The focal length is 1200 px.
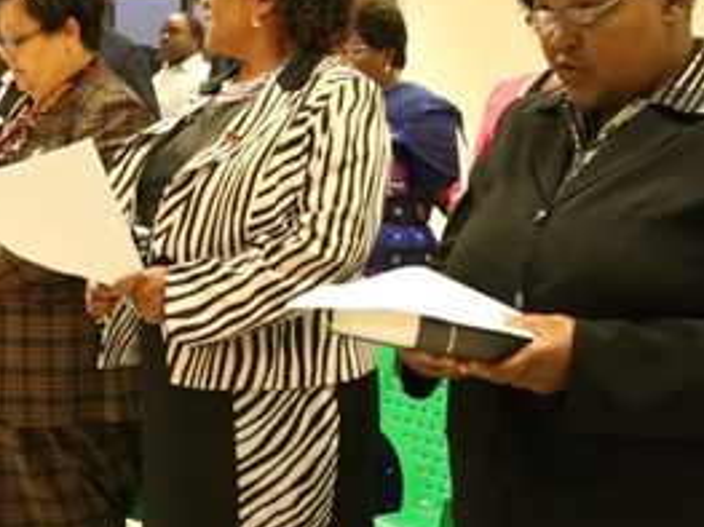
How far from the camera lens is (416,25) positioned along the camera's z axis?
33.6 feet

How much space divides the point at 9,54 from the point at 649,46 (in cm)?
137

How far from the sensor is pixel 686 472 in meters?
1.24

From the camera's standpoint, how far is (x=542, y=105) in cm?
139

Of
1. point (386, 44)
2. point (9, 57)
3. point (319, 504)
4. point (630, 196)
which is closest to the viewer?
point (630, 196)

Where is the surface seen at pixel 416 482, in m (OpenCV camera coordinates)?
(0.12, 0.41, 2.29)

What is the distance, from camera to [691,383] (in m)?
1.14

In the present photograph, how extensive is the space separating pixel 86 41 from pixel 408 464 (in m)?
1.01

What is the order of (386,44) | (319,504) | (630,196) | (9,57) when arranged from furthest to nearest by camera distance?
(386,44), (9,57), (319,504), (630,196)

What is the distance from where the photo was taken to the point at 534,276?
1.26 meters

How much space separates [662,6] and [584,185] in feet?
0.64

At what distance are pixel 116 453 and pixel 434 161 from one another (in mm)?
1426

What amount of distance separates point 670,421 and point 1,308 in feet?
4.57

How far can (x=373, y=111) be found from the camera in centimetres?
182

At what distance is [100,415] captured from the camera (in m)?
2.23

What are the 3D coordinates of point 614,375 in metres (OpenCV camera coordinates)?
(0.24, 0.10, 1.14)

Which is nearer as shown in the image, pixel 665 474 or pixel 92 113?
pixel 665 474

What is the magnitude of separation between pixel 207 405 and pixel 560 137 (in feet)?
2.43

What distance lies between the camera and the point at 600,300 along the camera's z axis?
1211mm

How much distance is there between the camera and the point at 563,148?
1337 millimetres

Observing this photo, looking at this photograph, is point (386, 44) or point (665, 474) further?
point (386, 44)

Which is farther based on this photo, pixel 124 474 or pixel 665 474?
pixel 124 474

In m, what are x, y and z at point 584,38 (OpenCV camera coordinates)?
(0.23, -0.22, 1.25)
